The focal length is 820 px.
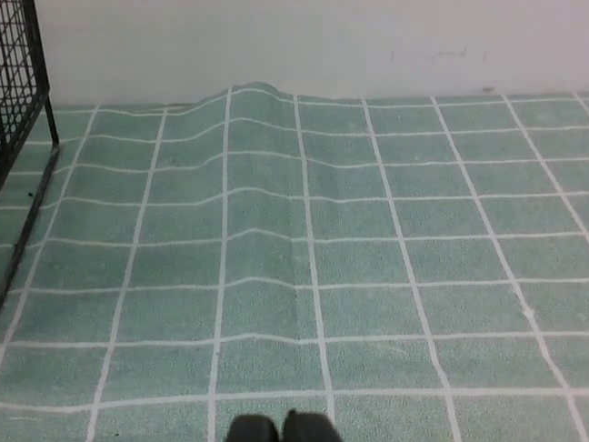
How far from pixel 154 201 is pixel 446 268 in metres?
0.170

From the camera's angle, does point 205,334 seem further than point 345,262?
No

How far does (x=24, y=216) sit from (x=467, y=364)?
25.3 cm

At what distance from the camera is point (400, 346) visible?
1.219 ft

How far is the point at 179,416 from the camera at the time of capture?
0.329m

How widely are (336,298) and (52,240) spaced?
15.8 centimetres

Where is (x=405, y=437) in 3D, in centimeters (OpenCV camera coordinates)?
(4.4, 8.5, 32.5)

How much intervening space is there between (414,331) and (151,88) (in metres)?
0.293

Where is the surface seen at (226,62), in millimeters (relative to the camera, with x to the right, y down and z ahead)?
(-47, -110, 576)

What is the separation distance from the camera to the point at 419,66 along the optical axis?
1.939ft

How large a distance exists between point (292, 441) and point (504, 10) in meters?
0.525

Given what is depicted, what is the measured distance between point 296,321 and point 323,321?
12mm

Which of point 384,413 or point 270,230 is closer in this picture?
point 384,413

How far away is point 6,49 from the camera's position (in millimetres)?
486

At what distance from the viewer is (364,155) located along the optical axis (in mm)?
527

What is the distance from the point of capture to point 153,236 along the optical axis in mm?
443

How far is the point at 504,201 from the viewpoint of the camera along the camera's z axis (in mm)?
484

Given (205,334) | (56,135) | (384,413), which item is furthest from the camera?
(56,135)

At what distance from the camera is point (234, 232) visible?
446 millimetres

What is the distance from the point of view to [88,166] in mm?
507

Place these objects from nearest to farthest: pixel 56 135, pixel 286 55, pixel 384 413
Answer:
1. pixel 384 413
2. pixel 56 135
3. pixel 286 55

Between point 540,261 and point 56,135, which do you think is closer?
point 540,261

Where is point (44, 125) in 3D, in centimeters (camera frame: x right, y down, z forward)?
(-16.9, -6.5, 54.8)
